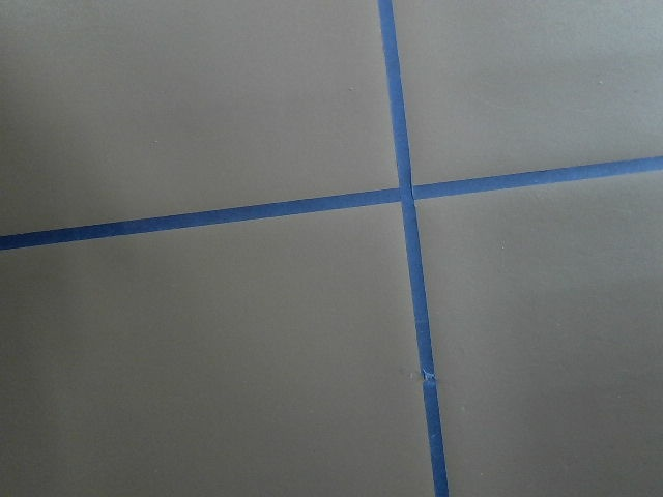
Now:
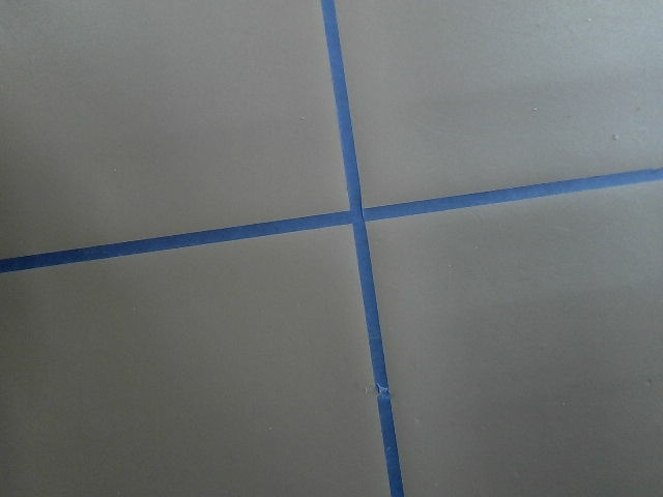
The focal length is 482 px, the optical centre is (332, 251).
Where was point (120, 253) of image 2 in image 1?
[161, 227]
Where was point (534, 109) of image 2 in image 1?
[599, 82]
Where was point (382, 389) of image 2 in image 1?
[428, 375]
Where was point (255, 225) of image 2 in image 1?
[299, 201]
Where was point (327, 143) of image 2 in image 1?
[377, 116]
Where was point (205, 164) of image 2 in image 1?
[249, 136]
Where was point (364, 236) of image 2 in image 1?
[413, 215]
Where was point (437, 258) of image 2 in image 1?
[490, 240]
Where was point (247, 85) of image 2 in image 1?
[293, 53]
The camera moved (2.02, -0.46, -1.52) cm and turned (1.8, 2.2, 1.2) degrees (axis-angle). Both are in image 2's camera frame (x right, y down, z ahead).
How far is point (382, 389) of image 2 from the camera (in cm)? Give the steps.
In image 1: (428, 375)
Lens distortion: small
With the camera's turn undone = (428, 375) rotated by (-1.8, -2.2, -1.2) degrees = (412, 388)
Parallax in x = 412 - 382 = 30 px
Pixels from centre = 412 - 332 = 80 px
Depth = (focal length * move right - pixels from centre * move ahead) / parallax = (482 * 2.02 - 80 * (-1.52)) / 30 = (973.64 - (-121.6)) / 30 = 1095.24 / 30 = 36.5 cm
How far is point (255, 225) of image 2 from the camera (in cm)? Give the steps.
In image 1: (299, 201)
Lens distortion: small
With the camera's turn undone = (299, 201) rotated by (-1.8, -2.2, -1.2) degrees = (280, 217)
Parallax in x = 280 - 255 = 25 px
Pixels from centre = 280 - 332 = -52 px
Depth = (focal length * move right - pixels from centre * move ahead) / parallax = (482 * 2.02 - (-52) * (-1.52)) / 25 = (973.64 - 79.04) / 25 = 894.6 / 25 = 35.8 cm
